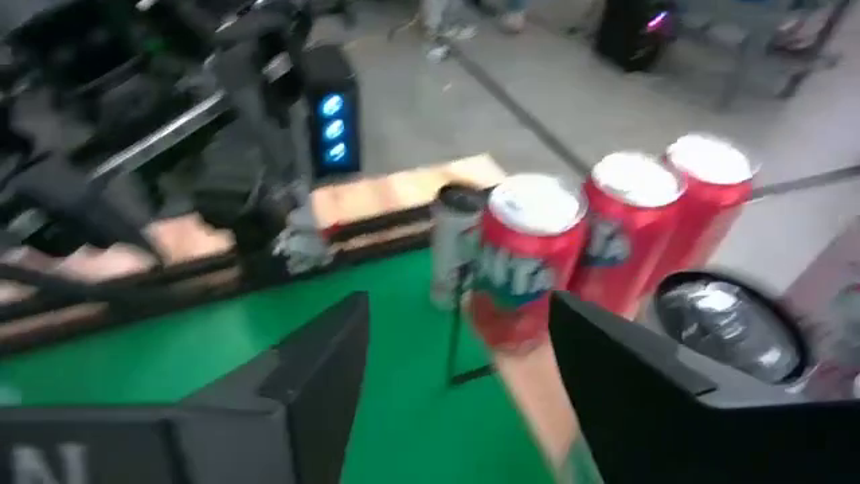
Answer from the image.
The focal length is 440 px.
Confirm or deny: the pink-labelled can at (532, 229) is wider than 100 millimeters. No
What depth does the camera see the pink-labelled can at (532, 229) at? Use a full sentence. The depth of the pink-labelled can at (532, 229) is 24.5 centimeters.
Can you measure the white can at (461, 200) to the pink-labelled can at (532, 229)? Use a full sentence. The white can at (461, 200) and the pink-labelled can at (532, 229) sit about 20.7 centimeters from each other.
